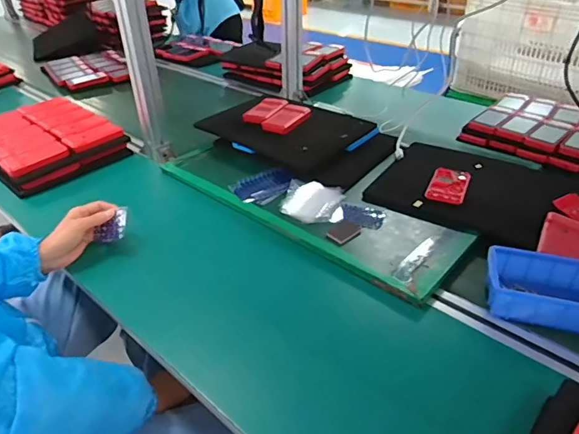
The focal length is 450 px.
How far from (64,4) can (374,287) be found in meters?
2.18

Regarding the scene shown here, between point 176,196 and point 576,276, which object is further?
point 176,196

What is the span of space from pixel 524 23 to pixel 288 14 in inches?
50.27

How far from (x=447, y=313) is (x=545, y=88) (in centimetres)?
177.5

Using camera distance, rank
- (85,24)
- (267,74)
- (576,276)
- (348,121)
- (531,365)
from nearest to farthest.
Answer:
1. (531,365)
2. (576,276)
3. (348,121)
4. (267,74)
5. (85,24)

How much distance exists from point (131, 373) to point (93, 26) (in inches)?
64.52

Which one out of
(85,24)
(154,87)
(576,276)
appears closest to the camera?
(576,276)

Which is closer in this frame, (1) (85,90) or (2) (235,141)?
(2) (235,141)

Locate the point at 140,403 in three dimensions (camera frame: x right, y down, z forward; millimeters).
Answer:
(-205, 256, 617)

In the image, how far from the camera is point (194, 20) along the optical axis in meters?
2.14

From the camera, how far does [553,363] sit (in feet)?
1.81

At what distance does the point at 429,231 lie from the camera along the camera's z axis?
0.75 meters

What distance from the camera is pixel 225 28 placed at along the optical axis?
2134 mm

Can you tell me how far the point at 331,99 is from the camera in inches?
55.60

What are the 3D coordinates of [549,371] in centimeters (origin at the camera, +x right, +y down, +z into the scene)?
(30.7, 18.3, 53.5)

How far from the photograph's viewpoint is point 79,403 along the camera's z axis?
0.50m

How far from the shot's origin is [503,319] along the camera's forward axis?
607mm

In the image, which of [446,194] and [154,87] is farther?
[154,87]

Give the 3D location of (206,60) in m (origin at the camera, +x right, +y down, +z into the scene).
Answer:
(-0.281, -0.530, 1.524)

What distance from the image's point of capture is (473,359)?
546 mm

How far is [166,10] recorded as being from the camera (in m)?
1.94

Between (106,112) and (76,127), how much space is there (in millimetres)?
310

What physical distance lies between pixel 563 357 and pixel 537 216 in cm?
30.4
